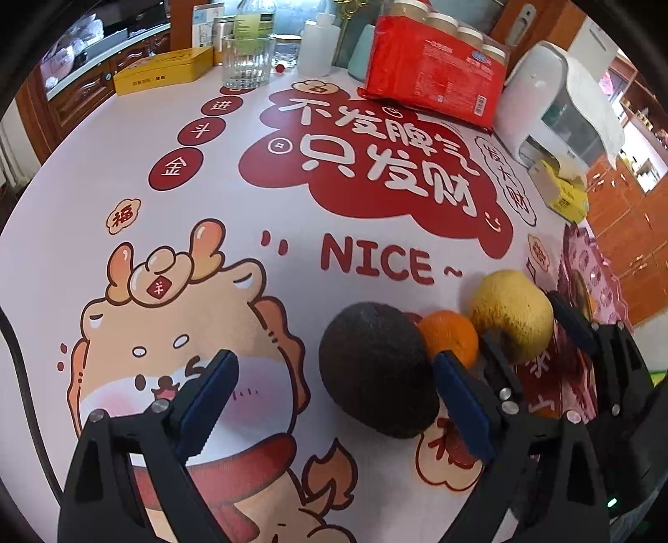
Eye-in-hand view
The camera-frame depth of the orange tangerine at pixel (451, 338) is 0.136 meters.
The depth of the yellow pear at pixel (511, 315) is 0.138 meters.
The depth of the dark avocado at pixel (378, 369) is 0.109 meters.
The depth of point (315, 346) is 0.154 meters.
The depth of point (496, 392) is 0.120 meters.
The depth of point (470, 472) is 0.133 meters.
